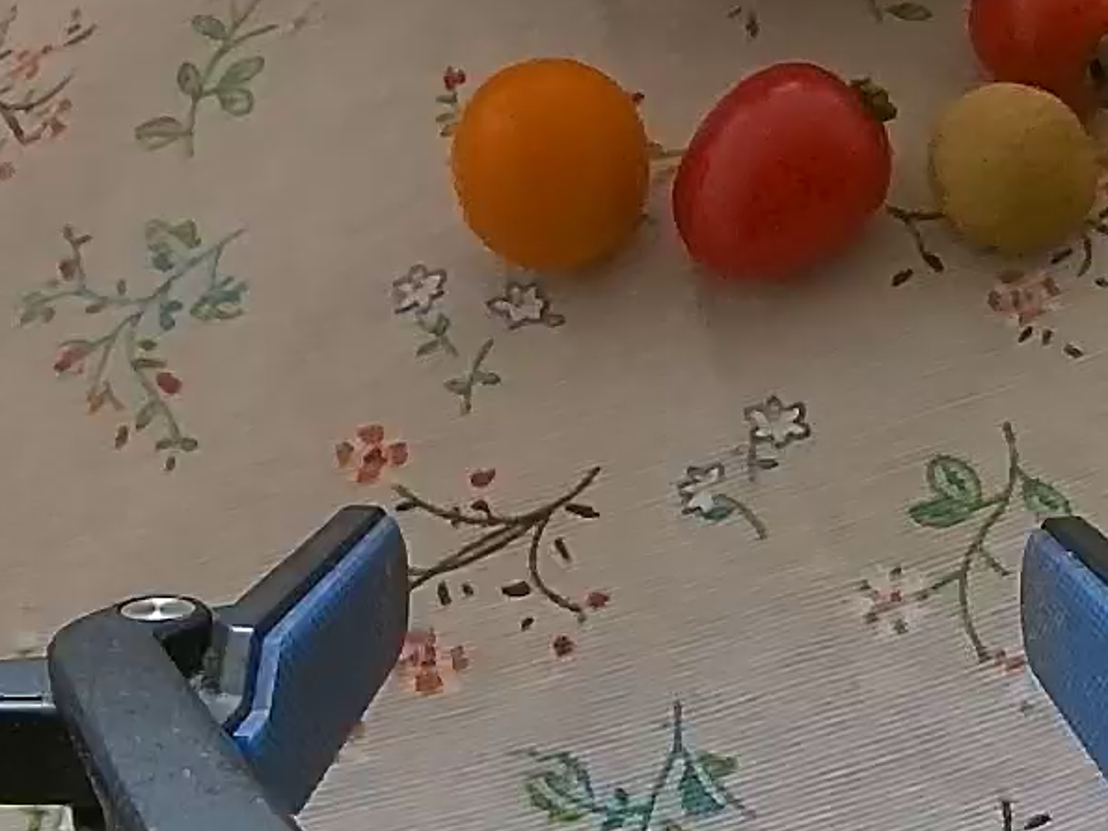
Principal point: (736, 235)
Question: With the camera at the origin and axes x right, y down, z forward, what are the coordinates of the tan longan in millimeters?
Answer: (43, -8, 205)

